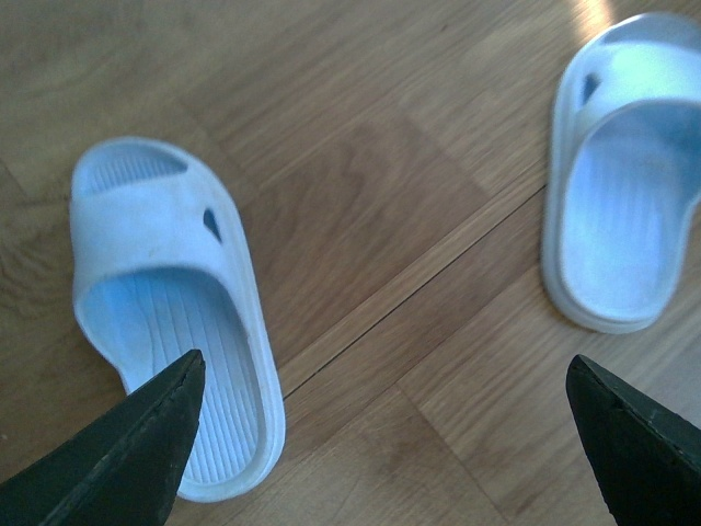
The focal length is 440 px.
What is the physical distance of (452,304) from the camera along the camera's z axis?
0.924 ft

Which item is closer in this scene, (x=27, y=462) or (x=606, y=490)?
(x=606, y=490)

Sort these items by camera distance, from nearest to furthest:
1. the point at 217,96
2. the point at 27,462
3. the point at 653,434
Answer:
the point at 653,434 → the point at 27,462 → the point at 217,96

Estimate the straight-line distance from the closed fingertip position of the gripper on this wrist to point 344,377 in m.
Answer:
0.173

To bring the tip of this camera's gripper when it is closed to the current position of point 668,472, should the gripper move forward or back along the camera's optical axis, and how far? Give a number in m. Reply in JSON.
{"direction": "back", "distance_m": 0.029}

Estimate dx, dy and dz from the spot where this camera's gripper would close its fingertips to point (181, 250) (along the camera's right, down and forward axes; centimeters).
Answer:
(-9.8, -3.2, 13.2)

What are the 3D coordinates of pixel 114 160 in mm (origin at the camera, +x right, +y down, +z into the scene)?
(-153, -70, 280)

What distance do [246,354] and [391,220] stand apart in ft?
0.420

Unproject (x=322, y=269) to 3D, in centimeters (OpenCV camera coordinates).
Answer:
(-1.8, 0.1, 28.6)

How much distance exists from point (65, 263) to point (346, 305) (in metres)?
0.185

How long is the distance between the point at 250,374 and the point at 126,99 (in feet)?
0.732

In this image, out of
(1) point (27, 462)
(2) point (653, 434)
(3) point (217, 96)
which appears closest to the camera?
(2) point (653, 434)

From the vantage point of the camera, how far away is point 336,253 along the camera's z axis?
0.289 metres

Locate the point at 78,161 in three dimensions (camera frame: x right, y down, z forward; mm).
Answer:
(-190, -74, 302)

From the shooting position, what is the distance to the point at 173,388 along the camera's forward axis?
3.23 inches

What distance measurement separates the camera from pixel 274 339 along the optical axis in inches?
10.73

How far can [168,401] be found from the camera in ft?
0.261

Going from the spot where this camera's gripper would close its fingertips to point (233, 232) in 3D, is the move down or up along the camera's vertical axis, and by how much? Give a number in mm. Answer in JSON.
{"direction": "up", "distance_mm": 45}

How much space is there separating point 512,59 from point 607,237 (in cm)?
15.8

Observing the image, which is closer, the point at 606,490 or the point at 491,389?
the point at 606,490

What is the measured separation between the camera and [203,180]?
0.920ft

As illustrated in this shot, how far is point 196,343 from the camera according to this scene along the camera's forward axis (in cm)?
26.0

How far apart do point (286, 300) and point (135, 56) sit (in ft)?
0.737

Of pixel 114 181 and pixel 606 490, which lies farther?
pixel 114 181

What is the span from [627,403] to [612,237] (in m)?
0.240

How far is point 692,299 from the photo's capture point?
28.7 centimetres

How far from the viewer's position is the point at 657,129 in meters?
0.285
